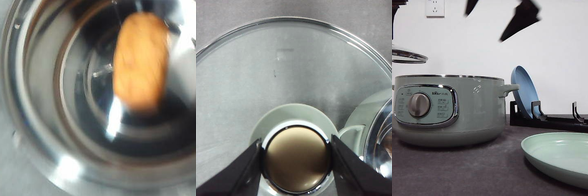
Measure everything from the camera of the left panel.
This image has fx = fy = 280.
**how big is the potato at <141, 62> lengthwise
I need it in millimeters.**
I'd guess 98 millimeters.

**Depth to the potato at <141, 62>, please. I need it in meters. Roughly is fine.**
It's 0.25 meters away.

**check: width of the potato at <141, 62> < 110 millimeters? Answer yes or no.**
yes

